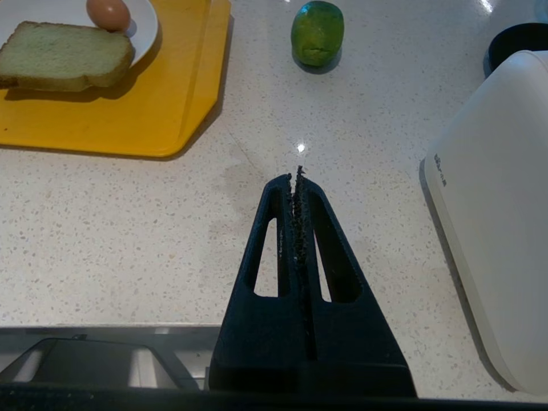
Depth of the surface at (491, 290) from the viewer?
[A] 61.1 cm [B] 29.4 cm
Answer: B
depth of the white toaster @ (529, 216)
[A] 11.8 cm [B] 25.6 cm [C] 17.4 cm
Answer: B
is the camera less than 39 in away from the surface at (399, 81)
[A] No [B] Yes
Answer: B
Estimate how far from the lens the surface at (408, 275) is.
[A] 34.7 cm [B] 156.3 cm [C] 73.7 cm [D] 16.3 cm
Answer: A
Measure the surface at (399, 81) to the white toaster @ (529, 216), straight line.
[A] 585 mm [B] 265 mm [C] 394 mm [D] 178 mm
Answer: B
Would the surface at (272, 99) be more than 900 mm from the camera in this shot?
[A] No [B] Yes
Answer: A
